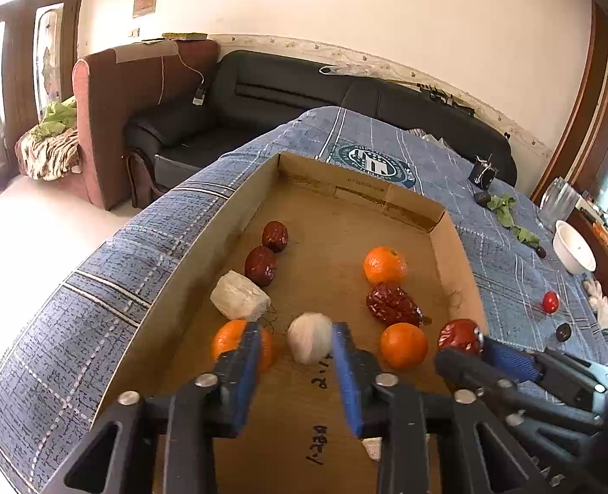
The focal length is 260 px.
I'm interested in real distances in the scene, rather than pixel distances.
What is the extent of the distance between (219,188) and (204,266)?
0.116 m

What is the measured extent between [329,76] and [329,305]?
1.373 meters

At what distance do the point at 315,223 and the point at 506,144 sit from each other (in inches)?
58.48

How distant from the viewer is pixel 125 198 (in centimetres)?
127.9

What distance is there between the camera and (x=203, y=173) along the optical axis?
0.279 m

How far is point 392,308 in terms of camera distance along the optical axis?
0.555 ft

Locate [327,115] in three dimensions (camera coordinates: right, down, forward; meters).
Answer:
(0.055, -0.304, 0.556)

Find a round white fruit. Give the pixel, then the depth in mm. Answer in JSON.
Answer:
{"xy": [309, 337], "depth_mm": 139}

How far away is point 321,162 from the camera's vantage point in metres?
0.277

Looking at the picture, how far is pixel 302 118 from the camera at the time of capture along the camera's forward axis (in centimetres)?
51.0

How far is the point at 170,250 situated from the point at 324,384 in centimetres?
14.4

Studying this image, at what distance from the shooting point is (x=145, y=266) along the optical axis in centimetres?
16.5

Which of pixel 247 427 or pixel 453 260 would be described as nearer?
pixel 247 427

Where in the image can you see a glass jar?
(558, 200)

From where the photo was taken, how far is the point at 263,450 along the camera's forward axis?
0.341 feet

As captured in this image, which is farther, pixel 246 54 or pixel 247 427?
pixel 246 54

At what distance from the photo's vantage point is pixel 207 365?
0.436 feet

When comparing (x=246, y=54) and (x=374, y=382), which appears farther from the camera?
(x=246, y=54)

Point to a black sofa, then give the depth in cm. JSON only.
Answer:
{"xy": [255, 101], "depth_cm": 130.6}

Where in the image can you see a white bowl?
[573, 253]

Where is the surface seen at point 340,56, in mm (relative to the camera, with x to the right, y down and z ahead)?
(221, -1139, 1263)

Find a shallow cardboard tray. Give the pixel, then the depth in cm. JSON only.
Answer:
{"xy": [195, 247], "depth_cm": 15.4}
